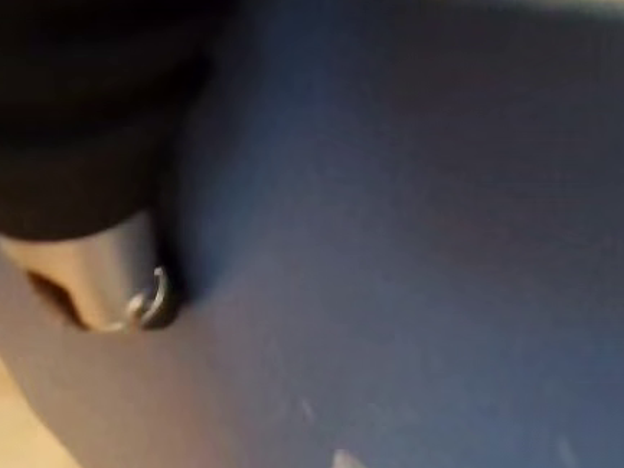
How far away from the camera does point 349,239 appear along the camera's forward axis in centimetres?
6.6

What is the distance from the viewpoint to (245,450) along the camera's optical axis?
0.10 meters

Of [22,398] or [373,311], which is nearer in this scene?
[373,311]

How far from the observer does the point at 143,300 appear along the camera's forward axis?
0.09m

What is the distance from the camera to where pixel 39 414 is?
159 millimetres

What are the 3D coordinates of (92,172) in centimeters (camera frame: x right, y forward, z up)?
(-3.2, 6.4, 0.9)

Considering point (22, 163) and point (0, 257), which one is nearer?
point (22, 163)

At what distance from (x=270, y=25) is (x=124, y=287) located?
5.3 centimetres

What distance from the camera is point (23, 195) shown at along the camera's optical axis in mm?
64

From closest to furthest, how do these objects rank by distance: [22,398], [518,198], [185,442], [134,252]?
1. [518,198]
2. [134,252]
3. [185,442]
4. [22,398]

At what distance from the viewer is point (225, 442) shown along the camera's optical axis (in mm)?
103

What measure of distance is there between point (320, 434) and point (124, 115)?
0.203 feet

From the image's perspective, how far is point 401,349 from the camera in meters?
0.07

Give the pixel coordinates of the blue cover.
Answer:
(490, 270)

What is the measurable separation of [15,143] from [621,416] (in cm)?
8.0

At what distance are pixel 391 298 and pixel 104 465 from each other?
0.12 m

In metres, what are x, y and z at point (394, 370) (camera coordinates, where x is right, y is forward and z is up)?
(0.012, 0.069, -0.020)

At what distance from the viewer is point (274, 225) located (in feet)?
0.24
